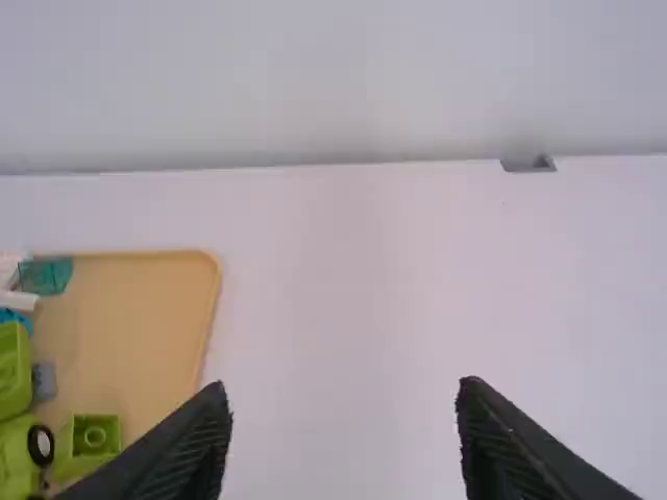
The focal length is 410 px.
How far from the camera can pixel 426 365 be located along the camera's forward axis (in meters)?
0.336

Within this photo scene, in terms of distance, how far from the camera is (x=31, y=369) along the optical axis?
0.325m

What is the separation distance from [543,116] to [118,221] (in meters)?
0.530

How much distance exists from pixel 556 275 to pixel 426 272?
127 millimetres

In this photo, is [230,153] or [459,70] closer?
[459,70]

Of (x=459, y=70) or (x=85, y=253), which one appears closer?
(x=85, y=253)

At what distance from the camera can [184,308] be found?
372mm

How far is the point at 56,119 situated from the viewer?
496 mm

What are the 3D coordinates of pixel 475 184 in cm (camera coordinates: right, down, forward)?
(16.2, -8.4, 49.5)

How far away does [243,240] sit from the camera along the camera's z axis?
17.17 inches

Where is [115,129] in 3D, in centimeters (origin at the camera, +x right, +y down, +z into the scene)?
(-28.7, -15.7, 50.9)

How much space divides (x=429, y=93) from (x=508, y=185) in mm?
146

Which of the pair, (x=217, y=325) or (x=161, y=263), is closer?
(x=217, y=325)

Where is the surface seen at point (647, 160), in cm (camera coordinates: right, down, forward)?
(39.6, -12.1, 52.3)

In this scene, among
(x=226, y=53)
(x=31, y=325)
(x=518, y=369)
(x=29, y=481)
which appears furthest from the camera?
(x=226, y=53)

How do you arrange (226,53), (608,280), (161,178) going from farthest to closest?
(161,178) > (226,53) > (608,280)

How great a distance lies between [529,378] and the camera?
327mm

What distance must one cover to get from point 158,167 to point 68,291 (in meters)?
0.225

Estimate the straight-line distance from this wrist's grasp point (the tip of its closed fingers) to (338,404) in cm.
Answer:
23.5

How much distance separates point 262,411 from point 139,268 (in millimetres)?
201

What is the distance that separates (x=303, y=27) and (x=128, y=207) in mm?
284

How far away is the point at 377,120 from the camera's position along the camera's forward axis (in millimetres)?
511

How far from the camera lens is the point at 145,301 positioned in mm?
378

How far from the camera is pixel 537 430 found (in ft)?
0.221

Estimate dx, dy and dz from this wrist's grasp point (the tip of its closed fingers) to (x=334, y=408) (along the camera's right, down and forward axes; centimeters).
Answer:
(-0.7, 8.5, 21.9)

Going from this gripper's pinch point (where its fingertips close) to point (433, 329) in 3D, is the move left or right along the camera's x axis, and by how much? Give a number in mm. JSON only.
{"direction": "right", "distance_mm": 79}

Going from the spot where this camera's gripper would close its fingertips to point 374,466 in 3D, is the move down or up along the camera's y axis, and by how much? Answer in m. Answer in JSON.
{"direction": "down", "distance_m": 0.115}
